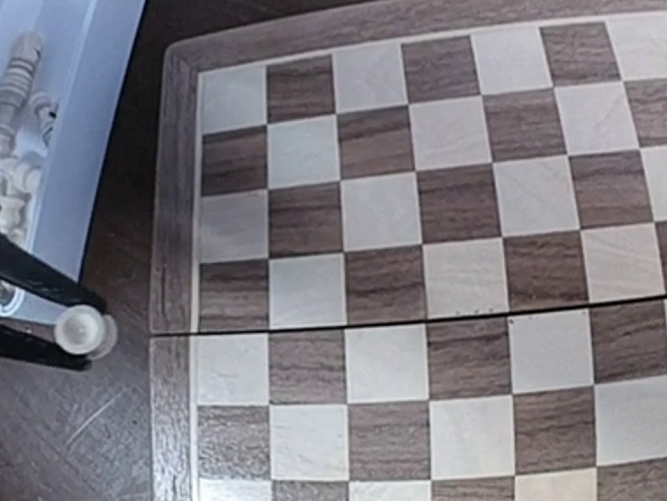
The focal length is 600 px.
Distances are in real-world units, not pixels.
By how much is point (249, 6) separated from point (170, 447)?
0.22 meters

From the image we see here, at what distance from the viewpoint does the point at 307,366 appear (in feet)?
0.74

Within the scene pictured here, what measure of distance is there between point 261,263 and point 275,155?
0.05 m

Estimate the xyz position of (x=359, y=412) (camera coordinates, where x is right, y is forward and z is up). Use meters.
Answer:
(0.010, 0.216, -0.060)

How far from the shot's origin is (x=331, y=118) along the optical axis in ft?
0.80

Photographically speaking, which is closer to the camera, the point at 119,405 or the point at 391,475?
the point at 391,475

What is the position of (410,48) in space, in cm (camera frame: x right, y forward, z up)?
(3.4, 24.4, 8.6)

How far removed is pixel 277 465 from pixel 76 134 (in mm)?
182

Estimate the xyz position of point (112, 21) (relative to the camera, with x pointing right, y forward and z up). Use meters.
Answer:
(-0.116, 0.286, 0.123)

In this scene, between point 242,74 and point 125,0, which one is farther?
point 125,0

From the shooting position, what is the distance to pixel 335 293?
228mm

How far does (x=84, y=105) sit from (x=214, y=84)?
7.1cm

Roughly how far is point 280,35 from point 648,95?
16.4cm

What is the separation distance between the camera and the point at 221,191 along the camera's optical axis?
249 millimetres

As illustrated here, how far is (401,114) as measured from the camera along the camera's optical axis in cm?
23.8

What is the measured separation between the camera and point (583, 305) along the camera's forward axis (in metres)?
0.21

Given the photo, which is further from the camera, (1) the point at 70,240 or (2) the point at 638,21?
(1) the point at 70,240

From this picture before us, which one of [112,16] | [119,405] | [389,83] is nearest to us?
[389,83]

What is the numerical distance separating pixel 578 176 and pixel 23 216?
0.27m

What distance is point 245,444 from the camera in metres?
0.22

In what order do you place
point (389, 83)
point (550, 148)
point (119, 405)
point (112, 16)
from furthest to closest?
1. point (112, 16)
2. point (119, 405)
3. point (389, 83)
4. point (550, 148)

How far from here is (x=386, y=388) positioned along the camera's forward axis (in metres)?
0.22

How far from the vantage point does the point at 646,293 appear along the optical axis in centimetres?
20.2
